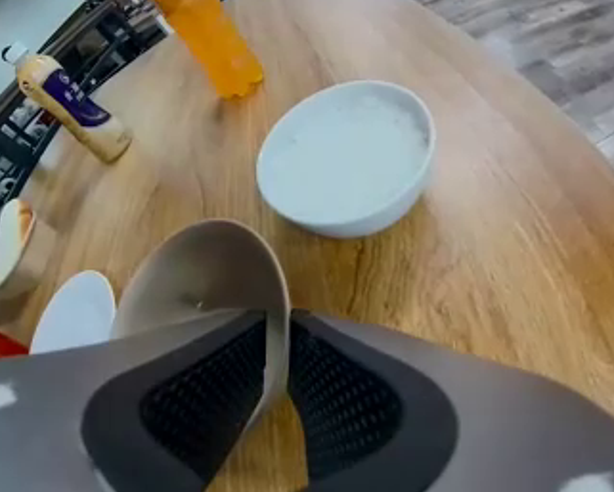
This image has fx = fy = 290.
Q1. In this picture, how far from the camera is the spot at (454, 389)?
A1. ~6.9 centimeters

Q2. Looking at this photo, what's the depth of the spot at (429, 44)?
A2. ~21.5 centimeters

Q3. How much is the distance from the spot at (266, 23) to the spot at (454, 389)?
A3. ~51.7 centimeters

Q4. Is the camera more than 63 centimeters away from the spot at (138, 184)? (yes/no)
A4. no

